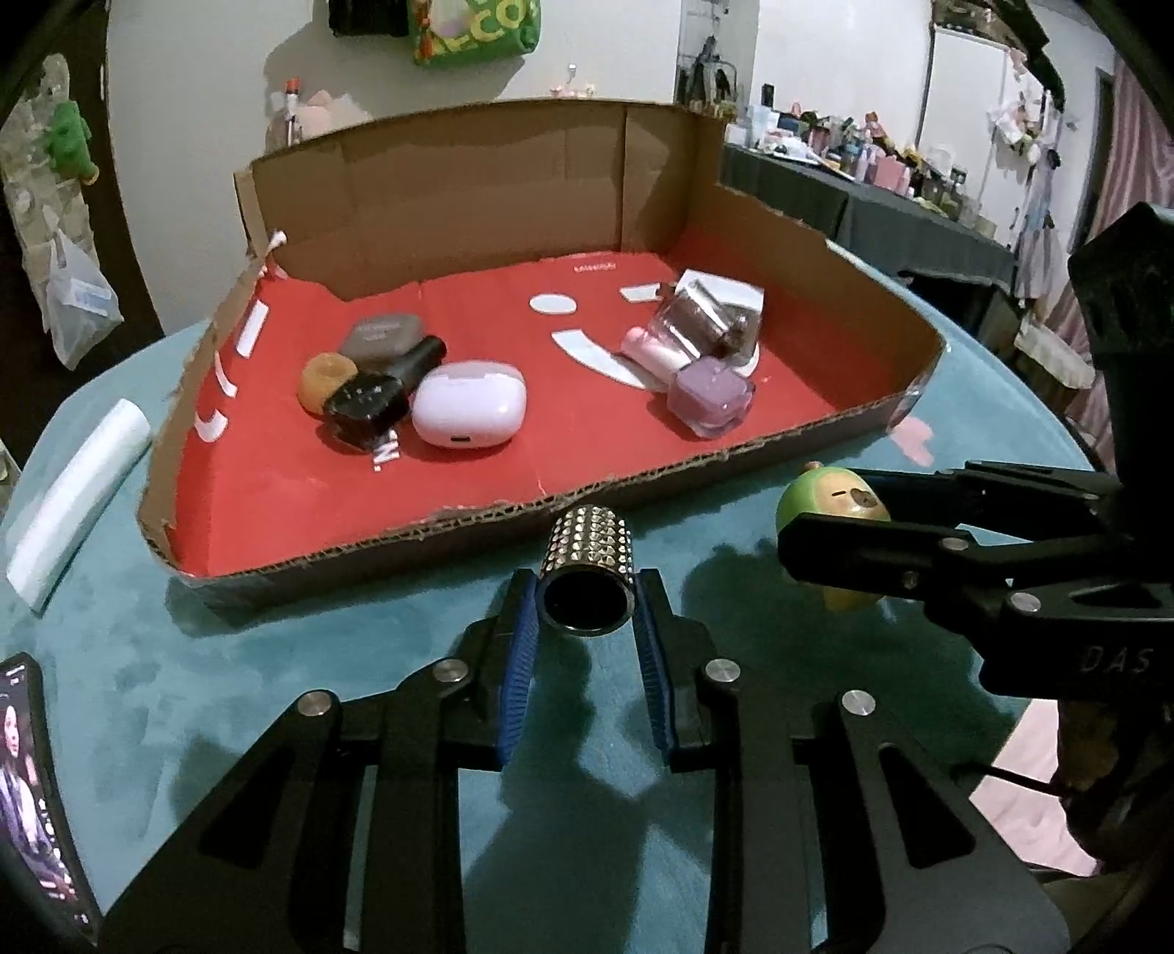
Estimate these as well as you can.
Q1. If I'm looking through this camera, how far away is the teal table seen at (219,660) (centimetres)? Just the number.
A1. 12.3

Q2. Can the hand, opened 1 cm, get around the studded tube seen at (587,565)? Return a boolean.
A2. False

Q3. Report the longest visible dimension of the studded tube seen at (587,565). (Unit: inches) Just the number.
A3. 1.5

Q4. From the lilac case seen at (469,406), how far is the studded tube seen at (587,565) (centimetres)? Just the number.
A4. 10.4

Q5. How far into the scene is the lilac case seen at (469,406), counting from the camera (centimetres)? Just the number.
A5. 18.7

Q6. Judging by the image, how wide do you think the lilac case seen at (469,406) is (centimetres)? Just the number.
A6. 5.2

